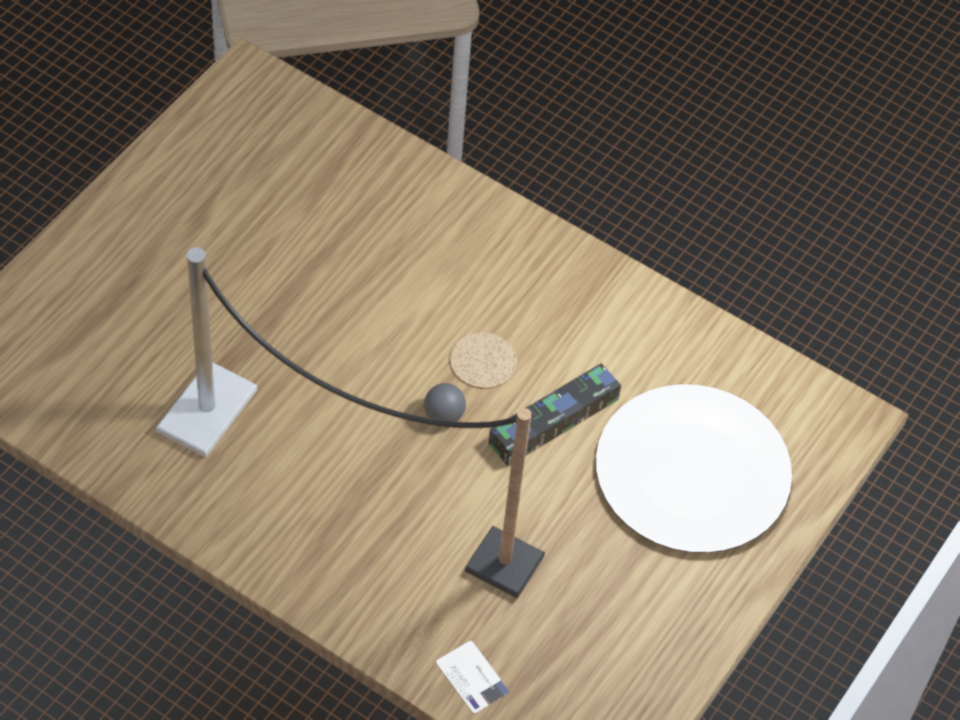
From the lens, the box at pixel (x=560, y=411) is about three hundred twelve centimetres away.
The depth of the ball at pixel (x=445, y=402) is three hundred ten centimetres.
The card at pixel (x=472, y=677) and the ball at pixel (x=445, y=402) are thirty-eight centimetres apart.
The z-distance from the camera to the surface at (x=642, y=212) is four hundred thirty-nine centimetres.
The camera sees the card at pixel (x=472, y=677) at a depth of two hundred ninety-three centimetres.
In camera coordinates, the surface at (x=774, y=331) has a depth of four hundred twenty-five centimetres.
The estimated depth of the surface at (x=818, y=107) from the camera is four hundred fifty-six centimetres.
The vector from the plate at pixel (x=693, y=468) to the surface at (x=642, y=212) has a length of one hundred thirty-four centimetres.
